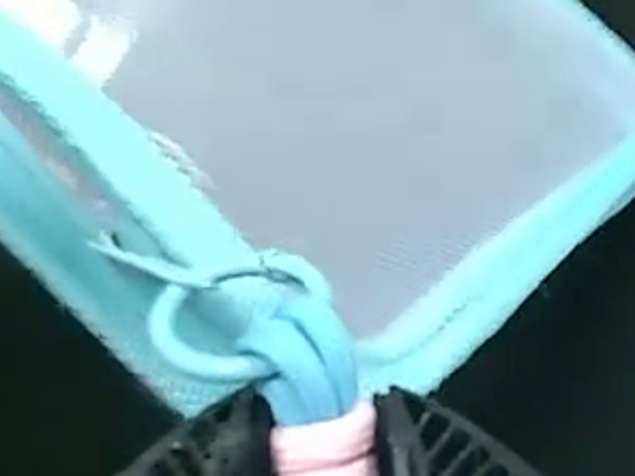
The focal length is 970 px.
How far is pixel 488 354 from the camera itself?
27.0cm

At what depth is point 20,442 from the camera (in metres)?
0.231

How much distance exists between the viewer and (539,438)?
0.855ft

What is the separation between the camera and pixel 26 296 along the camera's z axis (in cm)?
25.0

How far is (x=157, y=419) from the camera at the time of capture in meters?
0.240

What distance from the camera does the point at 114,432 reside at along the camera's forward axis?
0.237m

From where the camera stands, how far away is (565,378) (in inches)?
10.69

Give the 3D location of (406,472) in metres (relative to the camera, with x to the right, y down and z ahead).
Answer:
(0.011, 0.028, 0.115)

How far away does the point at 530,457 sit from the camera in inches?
10.12

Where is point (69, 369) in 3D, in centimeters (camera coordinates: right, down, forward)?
(-6.0, 3.3, 24.2)

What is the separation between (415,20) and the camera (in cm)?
28.8
